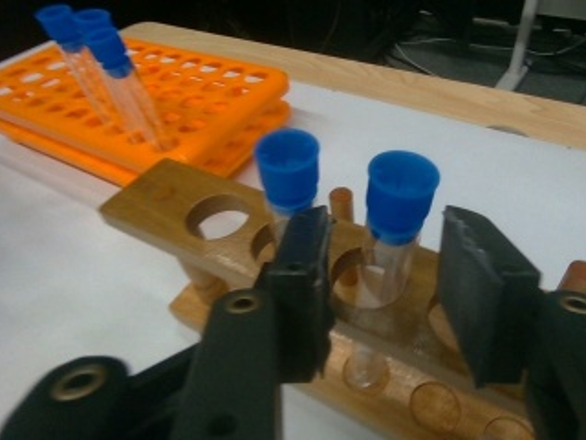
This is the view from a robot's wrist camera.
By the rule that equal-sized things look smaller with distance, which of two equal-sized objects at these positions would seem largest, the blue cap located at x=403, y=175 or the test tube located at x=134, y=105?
the blue cap
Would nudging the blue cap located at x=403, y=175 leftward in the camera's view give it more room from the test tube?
no
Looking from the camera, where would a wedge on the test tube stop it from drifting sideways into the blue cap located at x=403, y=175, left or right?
right
